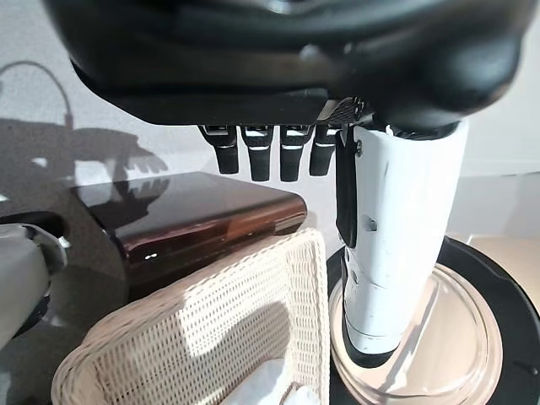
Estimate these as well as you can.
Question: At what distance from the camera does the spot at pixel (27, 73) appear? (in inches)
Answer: 17.6 inches.

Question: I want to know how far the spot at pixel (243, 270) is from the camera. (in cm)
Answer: 31.1 centimeters.

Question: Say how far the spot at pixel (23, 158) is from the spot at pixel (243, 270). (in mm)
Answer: 446 millimeters.

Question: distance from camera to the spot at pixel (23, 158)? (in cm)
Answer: 46.2 centimeters.

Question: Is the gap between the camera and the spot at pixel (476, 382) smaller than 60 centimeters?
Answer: Yep.

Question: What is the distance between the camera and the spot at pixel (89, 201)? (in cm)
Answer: 42.6 centimeters.

